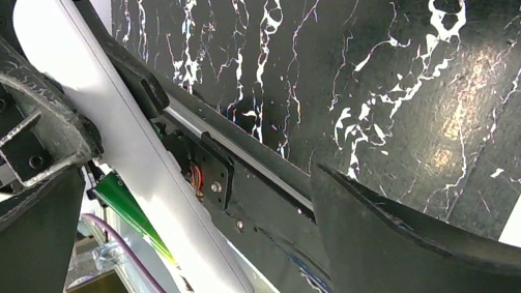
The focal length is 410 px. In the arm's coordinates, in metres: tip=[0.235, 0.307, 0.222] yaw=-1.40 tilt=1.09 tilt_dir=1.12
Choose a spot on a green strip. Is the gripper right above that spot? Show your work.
Green strip: at (128, 209)
Where the gripper would land: (198, 174)
Offset right in the image ~ -0.011 m
Offset up in the image ~ -0.012 m
Image right, in the arm's axes = (cos(yaw), sin(yaw)) = (cos(-1.40), sin(-1.40)) = (0.170, -0.985)
Image up, in the arm's axes = (-sin(yaw), cos(yaw)) = (0.985, 0.170)
Move = offset right * image right + offset up * image up = -0.011 * (0.170, -0.985) + (-0.012) * (0.985, 0.170) = (-0.014, 0.009) m
Goal = tip + move = (0.235, 0.307) + (-0.014, 0.009) = (0.221, 0.316) m
Length of the move = sqrt((-0.014)**2 + 0.009**2) = 0.017 m
Lined up (within 0.02 m)? 0.017 < 0.02, so yes
